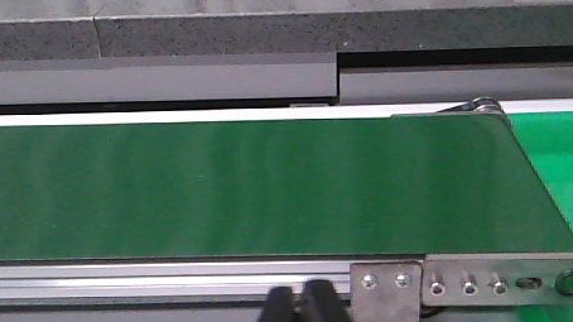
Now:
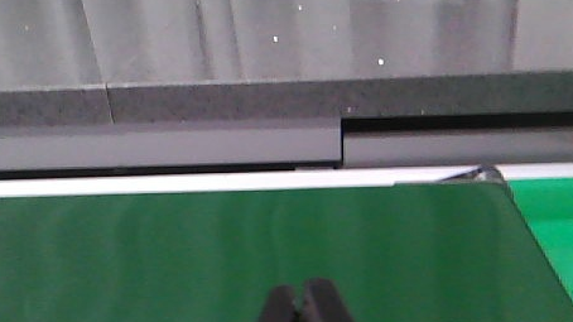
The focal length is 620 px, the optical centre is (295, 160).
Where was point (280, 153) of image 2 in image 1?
[275, 89]
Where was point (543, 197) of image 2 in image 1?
[542, 131]
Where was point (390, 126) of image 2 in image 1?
[387, 62]
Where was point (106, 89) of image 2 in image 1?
[94, 21]
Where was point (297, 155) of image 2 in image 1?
[291, 91]
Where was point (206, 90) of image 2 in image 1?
[198, 22]
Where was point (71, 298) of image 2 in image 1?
[61, 225]
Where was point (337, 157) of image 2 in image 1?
[333, 93]
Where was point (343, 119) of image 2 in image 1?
[339, 53]
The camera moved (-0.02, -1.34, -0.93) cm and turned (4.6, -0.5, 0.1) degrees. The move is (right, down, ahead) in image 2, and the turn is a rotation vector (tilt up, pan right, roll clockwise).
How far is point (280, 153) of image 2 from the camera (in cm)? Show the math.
In image 1: (275, 89)
Lens distortion: small
With the camera's turn undone = (275, 89) rotated by (-4.6, 0.5, -0.1) degrees = (280, 139)
Shift in y = 139 - 153 = -14 px
Pixels from centre = 139 - 160 = -21 px
Depth = (focal length · move down - pixels from centre · move ahead) / shift = (620 · (-1.34) - (-21) · (-0.93)) / (-14) = (-830.8 - 19.53) / (-14) = -850.33 / (-14) = 60.7 cm
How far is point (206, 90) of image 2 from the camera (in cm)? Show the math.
In image 1: (198, 22)
Lens distortion: small
With the camera's turn undone = (198, 22) rotated by (-4.6, 0.5, -0.1) degrees = (205, 74)
Shift in y = 74 - 90 = -16 px
Pixels from centre = 74 - 160 = -86 px
Depth = (focal length · move down - pixels from centre · move ahead) / shift = (620 · (-1.34) - (-86) · (-0.93)) / (-16) = (-830.8 - 79.98) / (-16) = -910.78 / (-16) = 56.9 cm
